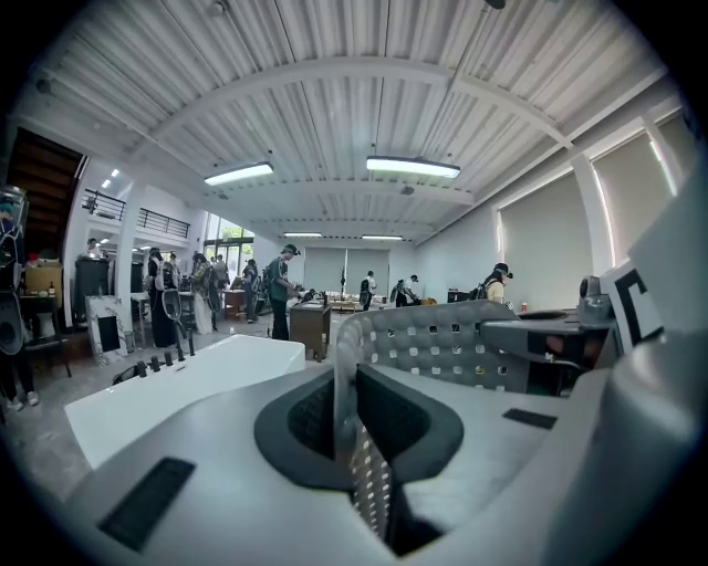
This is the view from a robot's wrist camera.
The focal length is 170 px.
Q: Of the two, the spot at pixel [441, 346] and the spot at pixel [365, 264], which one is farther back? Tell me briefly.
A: That would be the spot at pixel [365, 264].
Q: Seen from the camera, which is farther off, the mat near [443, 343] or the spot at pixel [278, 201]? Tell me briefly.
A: The spot at pixel [278, 201] lies farther out.
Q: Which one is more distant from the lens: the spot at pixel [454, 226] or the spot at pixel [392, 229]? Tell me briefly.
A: The farther one is the spot at pixel [392, 229].
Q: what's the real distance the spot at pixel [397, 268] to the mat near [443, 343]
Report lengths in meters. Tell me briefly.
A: Around 4.57 m.
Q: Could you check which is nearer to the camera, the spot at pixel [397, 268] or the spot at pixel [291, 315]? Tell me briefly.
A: Closer: the spot at pixel [291, 315]
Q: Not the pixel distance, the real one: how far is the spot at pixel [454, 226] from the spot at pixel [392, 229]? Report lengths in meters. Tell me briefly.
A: Close to 1.55 m.
